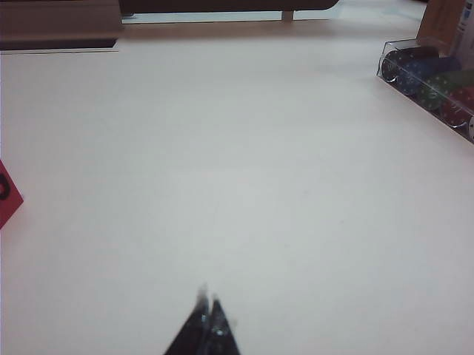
Straight-line distance, gripper fingertips to the red block at <10, 197> in centimeters? Reply in plain English.
Answer:
The straight-line distance between the gripper tips and the red block at <10, 197> is 24.8 centimeters.
